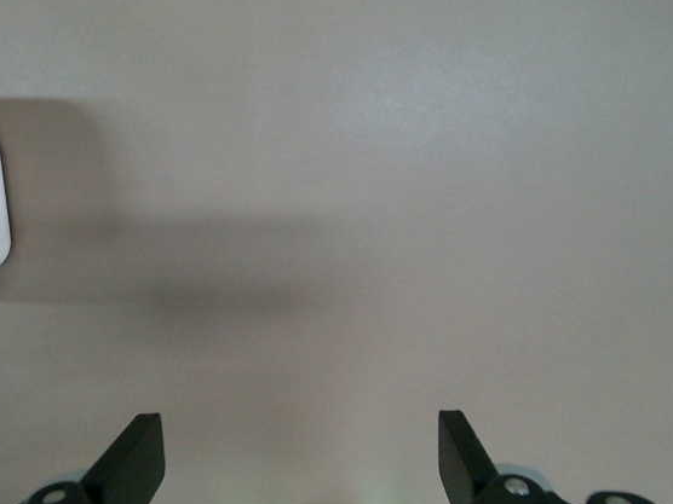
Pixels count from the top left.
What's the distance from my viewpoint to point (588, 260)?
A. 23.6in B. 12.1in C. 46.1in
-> A
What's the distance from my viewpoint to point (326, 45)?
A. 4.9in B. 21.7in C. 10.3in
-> B
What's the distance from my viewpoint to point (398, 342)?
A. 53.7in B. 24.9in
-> B
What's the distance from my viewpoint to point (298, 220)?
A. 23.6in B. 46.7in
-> A
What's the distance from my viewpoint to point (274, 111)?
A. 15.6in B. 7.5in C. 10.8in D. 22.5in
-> D
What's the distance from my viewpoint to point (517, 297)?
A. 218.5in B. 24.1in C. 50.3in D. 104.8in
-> B
